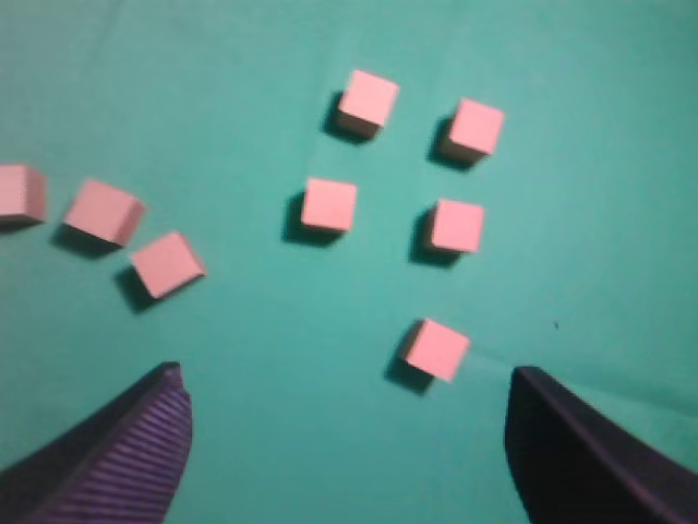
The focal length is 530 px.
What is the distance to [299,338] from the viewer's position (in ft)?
1.146

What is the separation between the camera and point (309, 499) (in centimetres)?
34.0

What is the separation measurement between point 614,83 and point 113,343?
15.79 inches

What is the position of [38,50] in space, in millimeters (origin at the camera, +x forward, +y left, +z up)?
(351, 203, 125)

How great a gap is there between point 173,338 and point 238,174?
0.114 m

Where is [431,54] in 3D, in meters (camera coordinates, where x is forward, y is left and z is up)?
(0.392, -0.058, 0.137)

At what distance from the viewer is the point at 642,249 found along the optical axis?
396 millimetres

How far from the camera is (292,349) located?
0.348m

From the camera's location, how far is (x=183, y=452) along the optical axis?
0.392 feet

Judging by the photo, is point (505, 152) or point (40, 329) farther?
point (505, 152)

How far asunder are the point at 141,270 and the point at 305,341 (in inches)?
4.36

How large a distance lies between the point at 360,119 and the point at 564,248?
176mm

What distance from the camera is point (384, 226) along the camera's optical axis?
364 millimetres

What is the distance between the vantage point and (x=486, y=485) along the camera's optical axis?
14.02 inches

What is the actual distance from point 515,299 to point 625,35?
227mm

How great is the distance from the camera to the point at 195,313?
0.342 m

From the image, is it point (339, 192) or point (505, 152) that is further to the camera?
point (505, 152)

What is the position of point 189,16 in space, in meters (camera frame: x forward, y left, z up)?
(0.364, 0.109, 0.152)

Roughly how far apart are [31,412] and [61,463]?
0.301m

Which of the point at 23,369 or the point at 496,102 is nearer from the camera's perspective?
the point at 23,369

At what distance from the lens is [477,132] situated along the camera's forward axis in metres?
0.351
